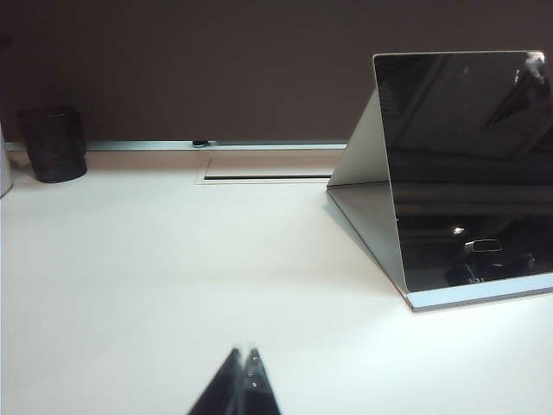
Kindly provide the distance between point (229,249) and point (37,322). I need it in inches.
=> 7.2
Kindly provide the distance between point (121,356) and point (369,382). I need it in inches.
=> 7.3
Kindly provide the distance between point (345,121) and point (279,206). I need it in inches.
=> 9.9
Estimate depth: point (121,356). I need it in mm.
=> 299
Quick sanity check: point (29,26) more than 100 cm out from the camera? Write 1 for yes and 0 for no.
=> 0
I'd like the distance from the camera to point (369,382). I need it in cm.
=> 27.9
